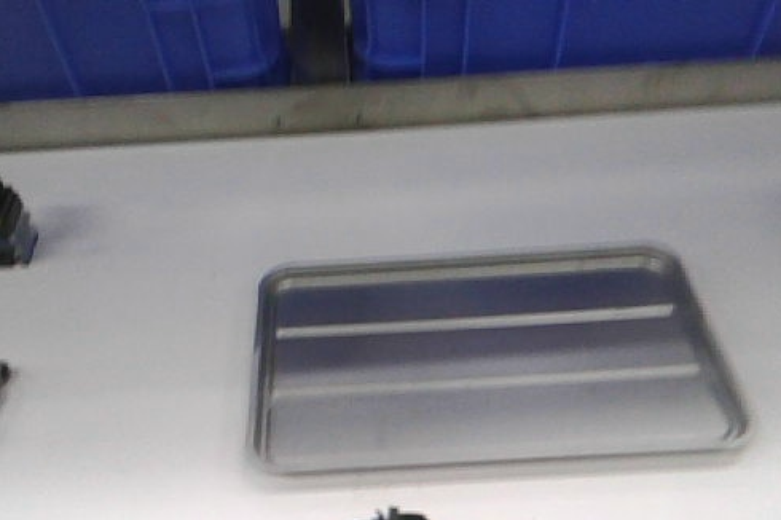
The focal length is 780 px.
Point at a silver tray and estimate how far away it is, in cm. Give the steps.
Pixel: (558, 354)
Endpoints: (256, 371), (716, 346)
Apparent span = √((716 − 256)² + (371 − 346)²) = 461 px
Real span ≈ 23.5 cm
Depth = focal length × real span / apparent span = 780 × 23.5 / 461 = 39.8 cm
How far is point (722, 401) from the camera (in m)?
0.383
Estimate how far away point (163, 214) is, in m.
0.506
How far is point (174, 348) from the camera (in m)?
0.426
